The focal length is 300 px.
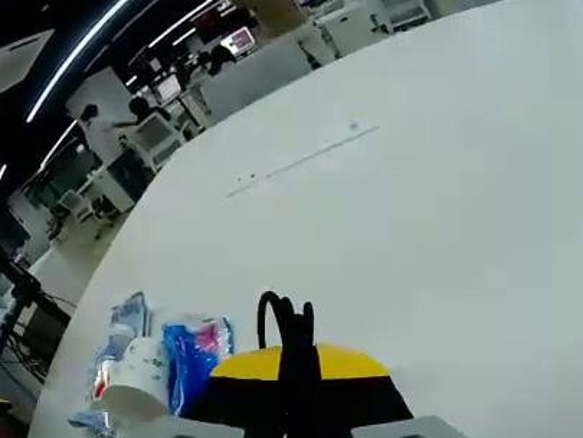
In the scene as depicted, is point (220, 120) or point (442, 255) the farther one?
point (220, 120)

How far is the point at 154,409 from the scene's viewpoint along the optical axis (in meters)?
0.210

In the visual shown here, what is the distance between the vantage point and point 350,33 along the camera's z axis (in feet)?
8.566

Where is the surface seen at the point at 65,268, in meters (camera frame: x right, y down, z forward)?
(-1.545, 0.352, 1.643)

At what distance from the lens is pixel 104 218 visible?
402.6 centimetres

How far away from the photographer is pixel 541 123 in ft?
0.831

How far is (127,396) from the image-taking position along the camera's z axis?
203mm

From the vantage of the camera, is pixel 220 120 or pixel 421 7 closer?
pixel 220 120

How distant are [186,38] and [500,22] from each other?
540.6 centimetres

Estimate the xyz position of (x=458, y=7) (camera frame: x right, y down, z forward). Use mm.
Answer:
(1672, -2088, 2143)

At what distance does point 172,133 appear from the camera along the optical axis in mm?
2807

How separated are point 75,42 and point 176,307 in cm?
476.7

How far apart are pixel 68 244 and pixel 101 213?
0.814m

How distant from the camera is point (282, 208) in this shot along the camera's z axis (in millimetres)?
413

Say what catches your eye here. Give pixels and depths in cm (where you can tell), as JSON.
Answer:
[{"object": "cable", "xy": [285, 313]}, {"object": "cup", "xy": [137, 368], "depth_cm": 22.7}]

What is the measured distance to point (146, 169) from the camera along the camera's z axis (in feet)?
11.228

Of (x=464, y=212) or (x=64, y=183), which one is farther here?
(x=64, y=183)

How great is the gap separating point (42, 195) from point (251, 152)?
5518mm
